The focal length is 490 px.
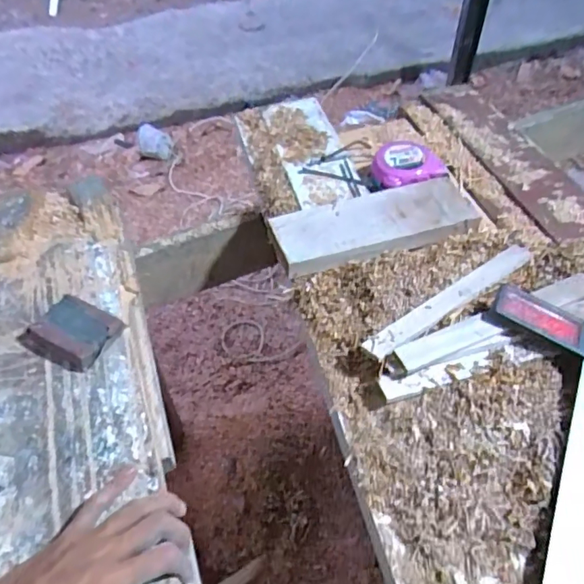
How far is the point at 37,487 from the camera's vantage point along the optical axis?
38.7cm

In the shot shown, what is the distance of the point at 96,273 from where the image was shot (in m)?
0.540

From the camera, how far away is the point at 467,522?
360 mm

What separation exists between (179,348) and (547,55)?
5.825 ft

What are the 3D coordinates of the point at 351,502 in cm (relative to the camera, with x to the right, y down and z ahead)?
(9.6, 33.8, 79.5)

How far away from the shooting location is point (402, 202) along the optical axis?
56.0 centimetres

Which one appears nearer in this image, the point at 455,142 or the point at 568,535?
the point at 568,535

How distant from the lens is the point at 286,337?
1.176 m

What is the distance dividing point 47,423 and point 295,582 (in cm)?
48.0

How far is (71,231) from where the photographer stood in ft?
1.903

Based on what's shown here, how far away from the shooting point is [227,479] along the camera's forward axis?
0.821 m

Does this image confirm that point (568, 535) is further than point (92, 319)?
No

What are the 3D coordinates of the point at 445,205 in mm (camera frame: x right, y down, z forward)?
(172, -97, 555)

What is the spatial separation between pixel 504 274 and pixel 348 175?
9.35 inches

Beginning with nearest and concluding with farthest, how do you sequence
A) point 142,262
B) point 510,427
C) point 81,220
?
point 510,427, point 81,220, point 142,262

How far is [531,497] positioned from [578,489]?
3.4 cm

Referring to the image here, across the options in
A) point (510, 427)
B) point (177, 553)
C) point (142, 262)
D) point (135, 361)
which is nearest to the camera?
point (177, 553)

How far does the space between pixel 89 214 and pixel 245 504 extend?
503 millimetres

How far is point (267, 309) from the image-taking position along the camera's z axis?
1242 mm

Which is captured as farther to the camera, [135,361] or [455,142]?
[455,142]

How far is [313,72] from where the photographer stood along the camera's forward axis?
202.6cm

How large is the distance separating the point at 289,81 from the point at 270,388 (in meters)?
1.501

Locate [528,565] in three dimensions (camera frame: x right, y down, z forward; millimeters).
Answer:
(164, 189, 342)
